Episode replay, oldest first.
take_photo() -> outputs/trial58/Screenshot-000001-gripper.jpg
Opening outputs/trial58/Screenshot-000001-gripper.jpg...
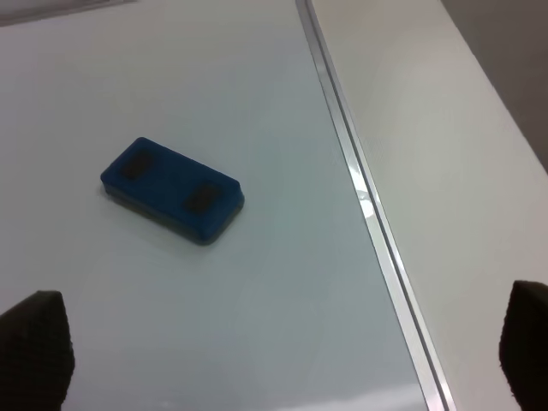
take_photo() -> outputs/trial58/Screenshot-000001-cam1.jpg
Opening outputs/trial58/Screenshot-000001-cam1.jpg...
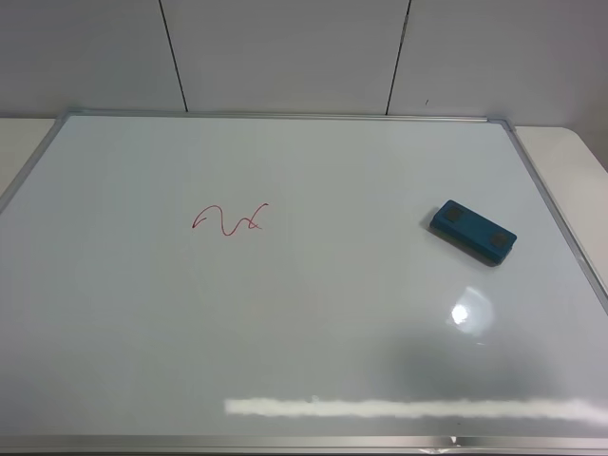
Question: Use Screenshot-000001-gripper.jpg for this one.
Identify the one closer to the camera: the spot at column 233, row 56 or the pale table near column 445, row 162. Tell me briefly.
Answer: It looks like the pale table near column 445, row 162 is nearer.

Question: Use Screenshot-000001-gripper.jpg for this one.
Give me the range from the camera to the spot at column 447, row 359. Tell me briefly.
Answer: Looks like 340 mm.

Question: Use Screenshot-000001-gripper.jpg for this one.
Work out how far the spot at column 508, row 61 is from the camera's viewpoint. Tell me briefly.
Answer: It's about 836 mm away.

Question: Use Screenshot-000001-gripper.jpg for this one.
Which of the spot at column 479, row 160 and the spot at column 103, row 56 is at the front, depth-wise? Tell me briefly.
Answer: That's the spot at column 479, row 160.

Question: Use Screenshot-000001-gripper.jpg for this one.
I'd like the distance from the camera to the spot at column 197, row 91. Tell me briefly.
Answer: Depth: 518 mm.

